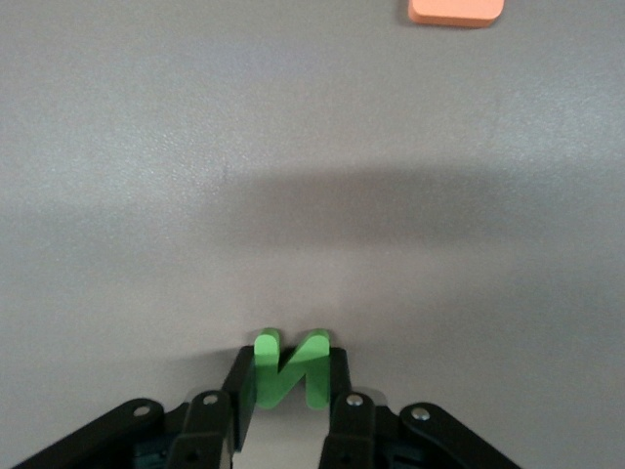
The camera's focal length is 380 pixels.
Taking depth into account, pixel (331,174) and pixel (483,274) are 3 inches apart.
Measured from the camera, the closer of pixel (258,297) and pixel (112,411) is pixel (112,411).
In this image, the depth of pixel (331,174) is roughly 6 inches.
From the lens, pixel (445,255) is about 6 inches away.
